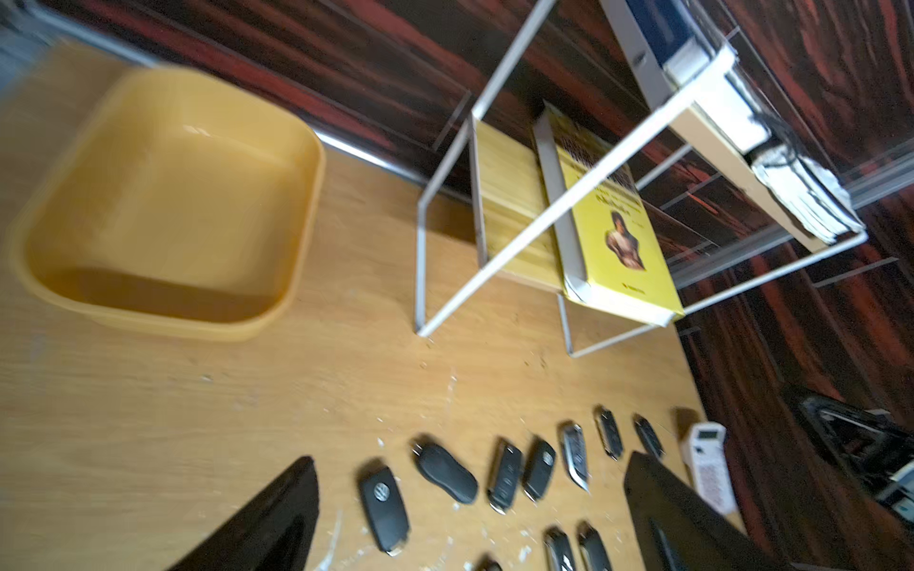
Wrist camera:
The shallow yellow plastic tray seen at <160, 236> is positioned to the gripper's left.
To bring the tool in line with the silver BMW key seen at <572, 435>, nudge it right.
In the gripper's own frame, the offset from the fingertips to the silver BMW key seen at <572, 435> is 0.152 m right, 0.302 m down and 0.265 m forward.
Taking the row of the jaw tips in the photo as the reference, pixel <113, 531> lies below it.
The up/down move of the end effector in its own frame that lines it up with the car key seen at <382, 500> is 0.216 m down.
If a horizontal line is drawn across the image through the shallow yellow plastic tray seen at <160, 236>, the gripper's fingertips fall below it.
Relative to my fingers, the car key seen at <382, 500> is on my left.
